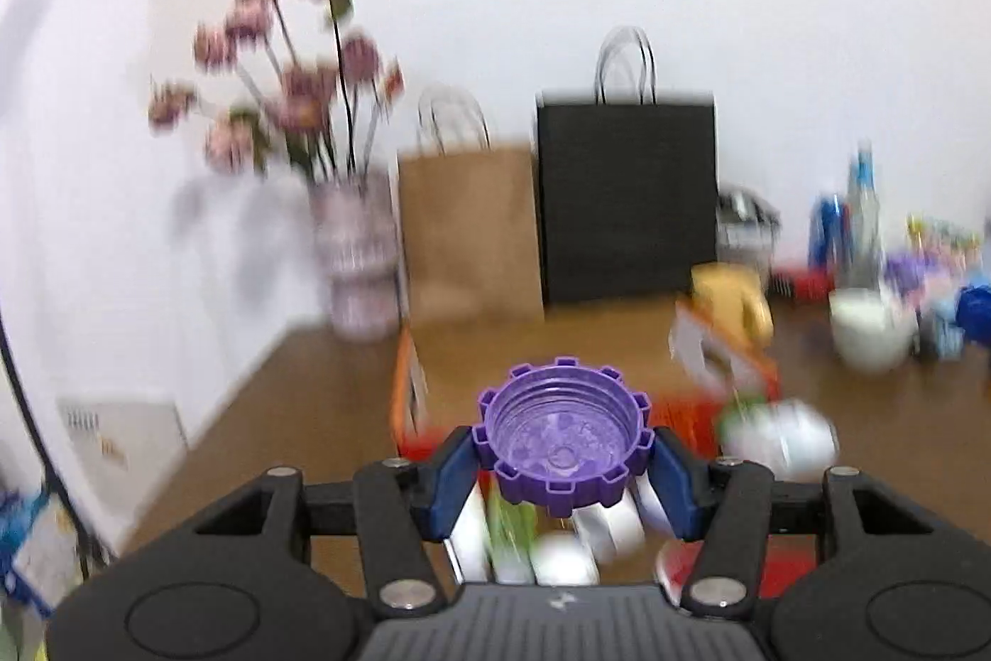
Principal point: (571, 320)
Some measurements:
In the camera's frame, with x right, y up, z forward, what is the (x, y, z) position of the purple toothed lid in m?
(-0.001, -0.037, 0.152)
